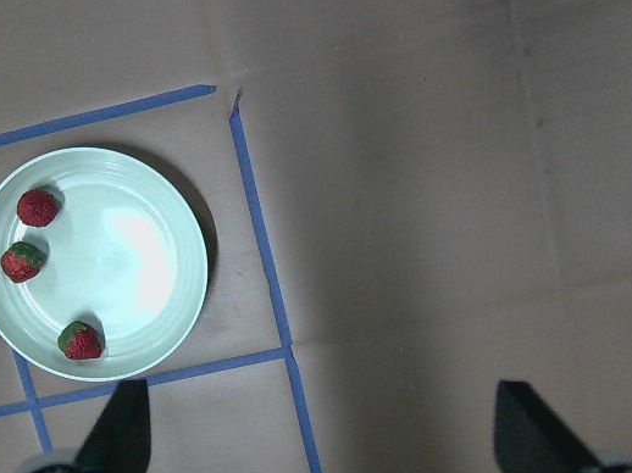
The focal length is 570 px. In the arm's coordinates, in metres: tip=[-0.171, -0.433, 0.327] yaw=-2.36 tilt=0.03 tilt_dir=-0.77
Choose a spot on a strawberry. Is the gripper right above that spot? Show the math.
Strawberry: pixel (79, 341)
Going straight down, the gripper lands at: (293, 189)
Error right in the picture ≈ -0.178 m
Error up in the picture ≈ -0.122 m
Picture right, in the arm's axes = (cos(yaw), sin(yaw)) = (cos(-2.36), sin(-2.36)) = (-0.710, -0.704)
Picture up, in the arm's axes = (-sin(yaw), cos(yaw)) = (0.704, -0.710)
Move = error right × picture right + error up × picture up = -0.178 × (-0.710, -0.704) + (-0.122) × (0.704, -0.710) = (0.040, 0.212) m
Target = tip + move = (-0.171, -0.433) + (0.040, 0.212) = (-0.131, -0.221) m
Length of the move = √(0.040² + 0.212²) = 0.216 m
Lined up (within 0.02 m)? 0.216 ≥ 0.02, so no
